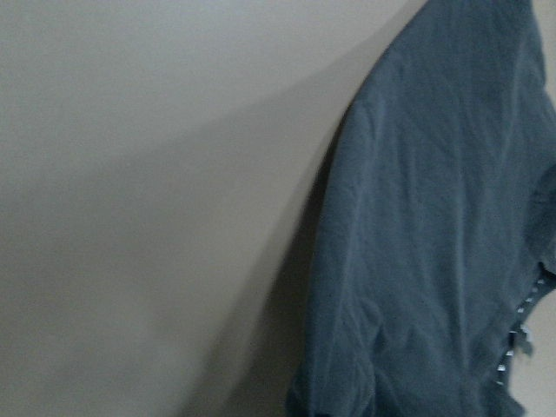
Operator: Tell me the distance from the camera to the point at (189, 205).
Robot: 18.6 cm
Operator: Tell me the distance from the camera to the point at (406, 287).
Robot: 26.3 cm
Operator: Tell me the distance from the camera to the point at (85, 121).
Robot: 16.7 cm
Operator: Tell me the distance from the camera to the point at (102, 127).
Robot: 17.0 cm
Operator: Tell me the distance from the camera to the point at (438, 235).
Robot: 28.3 cm
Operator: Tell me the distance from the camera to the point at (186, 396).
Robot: 17.4 cm
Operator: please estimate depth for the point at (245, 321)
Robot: 19.4 cm
